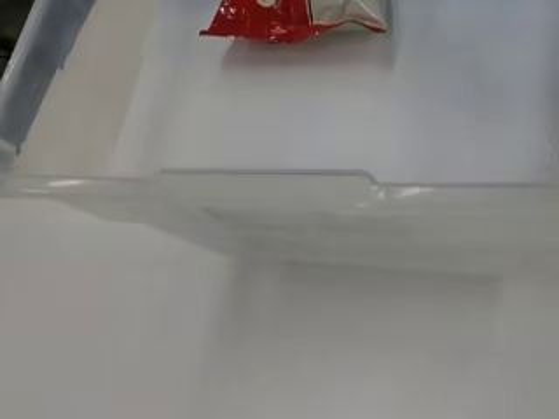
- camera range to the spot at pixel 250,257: 40.2 cm.
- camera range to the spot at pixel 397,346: 34.1 cm.
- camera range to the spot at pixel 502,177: 35.4 cm.
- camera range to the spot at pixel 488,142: 36.5 cm.
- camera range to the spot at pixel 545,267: 32.9 cm.
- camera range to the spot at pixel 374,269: 36.6 cm.
